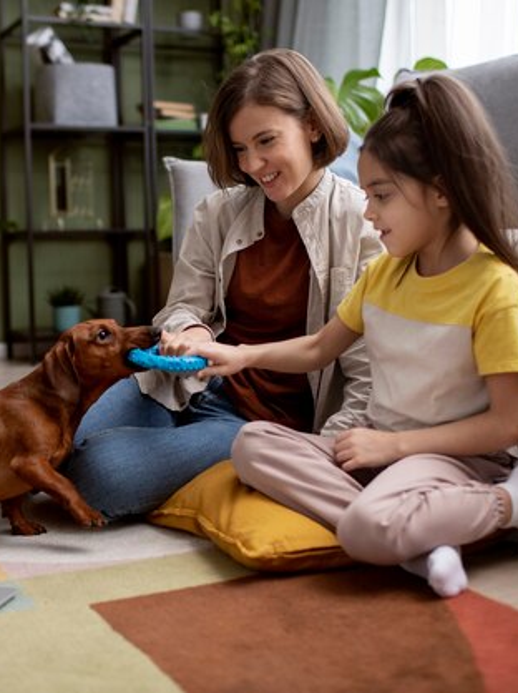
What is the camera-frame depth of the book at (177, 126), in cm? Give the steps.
Opposite edges: (155, 126), (198, 125)
True size across the line of sight ~ 19.2 cm
Size in the image = sqrt((198 - 155)**2 + (126 - 125)**2) = 43 px
Focal length ~ 1030 px
Distance from the camera = focal length * true size / size in the image = 1030 * 19.2 / 43 = 459.9 cm
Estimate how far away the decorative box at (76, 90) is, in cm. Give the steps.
Opposite edges: (34, 94), (116, 94)
True size across the line of sight ~ 34.4 cm
Size in the image = 116 - 34 = 82 px
Distance from the camera = focal length * true size / size in the image = 1030 * 34.4 / 82 = 432.1 cm
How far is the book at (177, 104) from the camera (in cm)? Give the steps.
Opposite edges: (153, 104), (195, 107)
True size across the line of sight ~ 18.7 cm
Size in the image = sqrt((195 - 153)**2 + (107 - 104)**2) = 42 px
Distance from the camera = focal length * true size / size in the image = 1030 * 18.7 / 42 = 458.6 cm
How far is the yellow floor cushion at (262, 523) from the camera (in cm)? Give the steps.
Opposite edges: (180, 488), (346, 564)
True size across the line of sight ~ 27.1 cm
Size in the image = sqrt((346 - 180)**2 + (564 - 488)**2) = 183 px
Distance from the camera = focal length * true size / size in the image = 1030 * 27.1 / 183 = 152.5 cm
